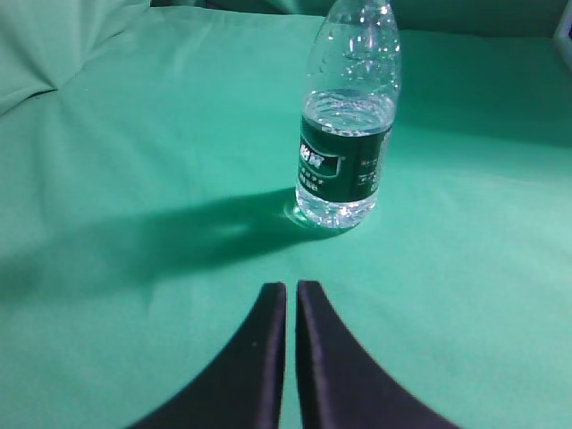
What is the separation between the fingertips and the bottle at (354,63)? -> 169mm
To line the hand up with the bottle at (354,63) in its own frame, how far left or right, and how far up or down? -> right 35mm, up 56mm
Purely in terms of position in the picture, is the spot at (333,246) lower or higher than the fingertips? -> higher
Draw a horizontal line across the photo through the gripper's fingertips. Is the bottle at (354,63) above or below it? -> above
